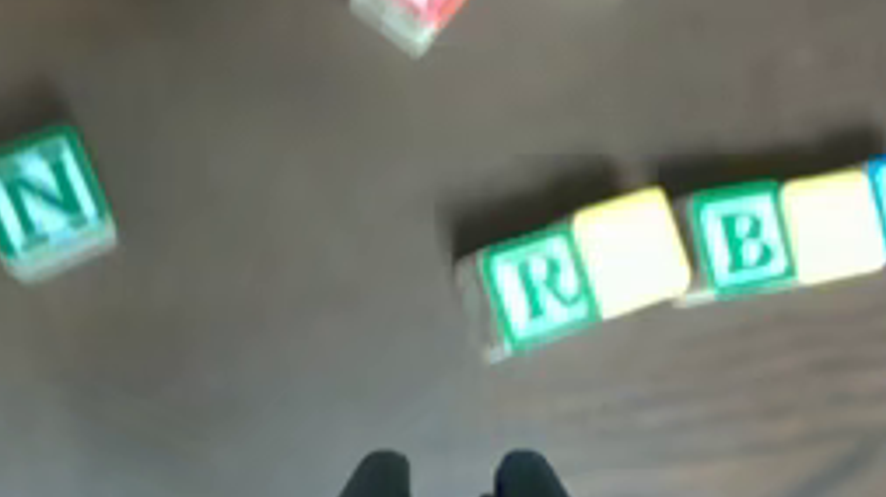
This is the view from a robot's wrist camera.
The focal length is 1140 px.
<question>Give me the width of the yellow block at <625, 232>, please.</question>
<answer>31 millimeters.</answer>
<question>Not the pixel distance, the real one: how far is the green block at <40, 197> from the yellow block at <625, 232>?</question>
<answer>162 millimeters.</answer>
<question>Please report the distance between the lens and the yellow block at <625, 232>.</question>
<answer>330 millimeters.</answer>
